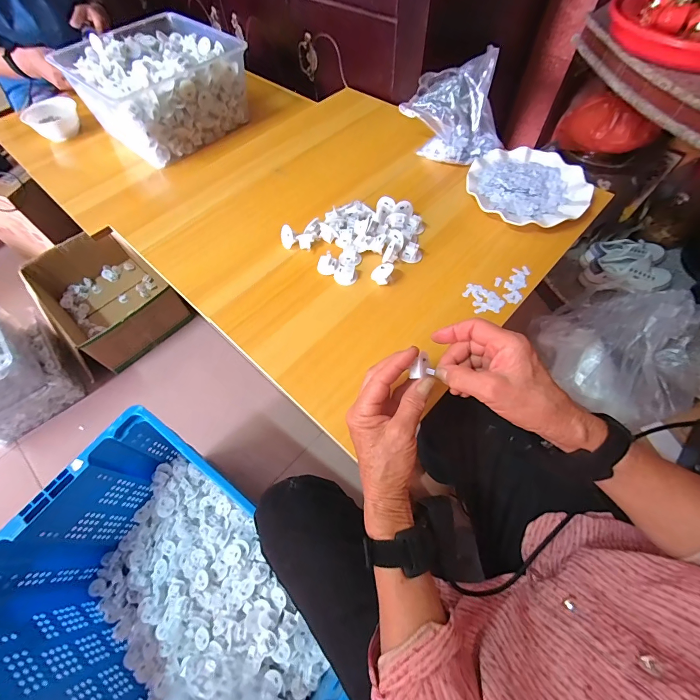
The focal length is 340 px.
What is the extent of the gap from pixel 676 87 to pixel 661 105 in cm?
3.4

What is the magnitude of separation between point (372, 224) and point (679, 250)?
1.143 m

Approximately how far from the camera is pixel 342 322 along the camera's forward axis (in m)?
0.453

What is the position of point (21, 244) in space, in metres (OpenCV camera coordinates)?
(-1.185, -0.384, 1.204)

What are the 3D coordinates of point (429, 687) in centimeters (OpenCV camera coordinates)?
(5.8, 25.0, 25.8)

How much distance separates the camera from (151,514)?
0.781 metres

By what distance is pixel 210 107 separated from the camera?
70.0cm

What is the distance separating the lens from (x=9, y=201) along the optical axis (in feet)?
3.279

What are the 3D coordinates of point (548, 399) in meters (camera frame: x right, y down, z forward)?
(0.166, 0.041, 0.290)

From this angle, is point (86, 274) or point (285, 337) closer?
point (285, 337)

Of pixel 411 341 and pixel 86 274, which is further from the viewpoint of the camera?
pixel 86 274

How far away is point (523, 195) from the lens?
542 millimetres

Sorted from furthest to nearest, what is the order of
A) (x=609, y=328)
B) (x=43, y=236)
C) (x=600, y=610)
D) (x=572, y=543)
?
(x=43, y=236) → (x=609, y=328) → (x=572, y=543) → (x=600, y=610)

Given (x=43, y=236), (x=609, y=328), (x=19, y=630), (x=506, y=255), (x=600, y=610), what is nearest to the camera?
(x=600, y=610)

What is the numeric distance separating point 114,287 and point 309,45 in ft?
3.184

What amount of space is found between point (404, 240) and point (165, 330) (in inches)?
33.92

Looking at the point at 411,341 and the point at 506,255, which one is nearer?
the point at 411,341

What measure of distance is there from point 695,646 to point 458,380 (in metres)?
0.228

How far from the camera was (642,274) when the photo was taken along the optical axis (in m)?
1.005

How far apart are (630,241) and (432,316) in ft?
3.270

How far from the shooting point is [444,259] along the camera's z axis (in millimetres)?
503

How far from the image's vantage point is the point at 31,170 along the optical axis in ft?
2.389

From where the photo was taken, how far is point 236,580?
627mm
